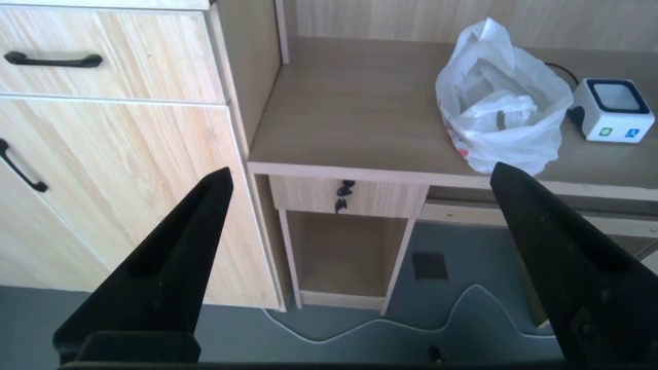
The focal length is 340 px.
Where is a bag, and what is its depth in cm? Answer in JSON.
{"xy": [504, 97], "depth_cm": 46.1}
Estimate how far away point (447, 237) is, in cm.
113.5
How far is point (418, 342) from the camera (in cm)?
95.1
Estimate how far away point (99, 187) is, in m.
0.600
